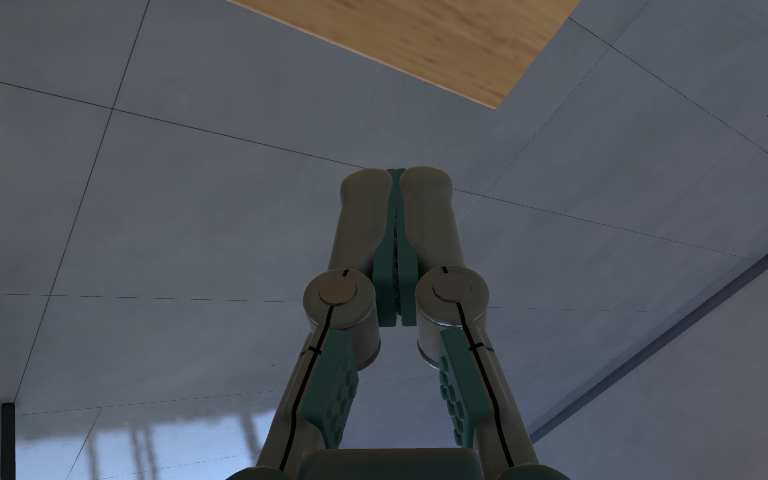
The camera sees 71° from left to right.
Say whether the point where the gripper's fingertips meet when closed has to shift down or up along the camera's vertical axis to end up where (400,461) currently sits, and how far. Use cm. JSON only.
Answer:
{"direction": "down", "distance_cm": 3.0}

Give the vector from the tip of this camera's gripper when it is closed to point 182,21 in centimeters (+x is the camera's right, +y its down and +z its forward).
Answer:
(-39.0, -41.6, 92.5)

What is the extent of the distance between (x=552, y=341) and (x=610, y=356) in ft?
3.73

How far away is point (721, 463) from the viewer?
3972 mm

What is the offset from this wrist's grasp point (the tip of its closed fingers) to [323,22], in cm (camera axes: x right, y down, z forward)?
(-3.4, -10.7, 15.7)

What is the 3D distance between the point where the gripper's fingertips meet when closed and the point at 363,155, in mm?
1411

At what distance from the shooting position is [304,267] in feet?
5.84

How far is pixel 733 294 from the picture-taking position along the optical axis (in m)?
4.01

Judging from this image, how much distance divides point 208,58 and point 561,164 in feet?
4.26

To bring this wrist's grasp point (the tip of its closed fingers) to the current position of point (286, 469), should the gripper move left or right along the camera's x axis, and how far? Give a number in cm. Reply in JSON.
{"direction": "left", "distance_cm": 1.7}

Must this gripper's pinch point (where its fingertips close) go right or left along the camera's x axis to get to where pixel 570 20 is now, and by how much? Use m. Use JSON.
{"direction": "right", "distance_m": 0.495}

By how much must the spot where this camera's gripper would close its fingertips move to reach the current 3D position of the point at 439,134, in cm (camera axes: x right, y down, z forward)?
(15.8, -30.2, 145.2)

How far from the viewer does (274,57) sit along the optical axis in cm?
118.0

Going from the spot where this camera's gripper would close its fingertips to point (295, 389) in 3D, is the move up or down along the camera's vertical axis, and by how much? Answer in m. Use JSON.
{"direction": "down", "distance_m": 0.026}

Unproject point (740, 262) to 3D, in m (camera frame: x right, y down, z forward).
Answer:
(2.468, 0.156, 3.763)

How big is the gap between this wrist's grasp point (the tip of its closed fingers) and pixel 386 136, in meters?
1.40

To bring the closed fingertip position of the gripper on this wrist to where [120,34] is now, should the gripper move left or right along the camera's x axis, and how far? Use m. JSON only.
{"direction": "left", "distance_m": 0.496}

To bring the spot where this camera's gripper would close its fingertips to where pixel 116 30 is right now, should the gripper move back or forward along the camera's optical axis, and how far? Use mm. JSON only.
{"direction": "forward", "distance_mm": 889}

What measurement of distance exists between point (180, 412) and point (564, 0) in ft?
7.23

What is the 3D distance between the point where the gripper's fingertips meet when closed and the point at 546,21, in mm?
273
